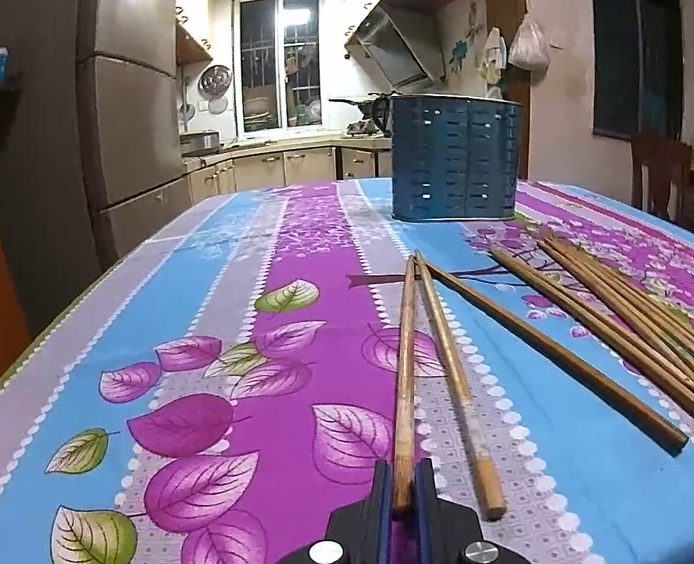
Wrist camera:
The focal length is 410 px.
### what is distance of the spot at column 554, row 106 to the camera
(Unit: centimetres) Just the number.
150.4

### Which is the more faraway one, the spot at column 223, row 493 or the spot at column 268, row 249?
spot at column 268, row 249

### Is it more than 15 cm from the camera to the spot at column 107, row 282?
Yes.

